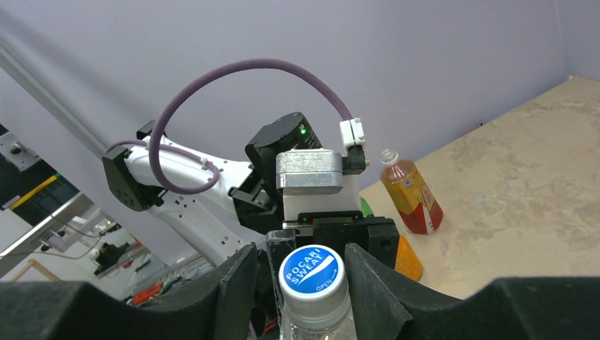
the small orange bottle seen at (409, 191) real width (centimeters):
6.4
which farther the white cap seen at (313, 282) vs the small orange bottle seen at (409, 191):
small orange bottle
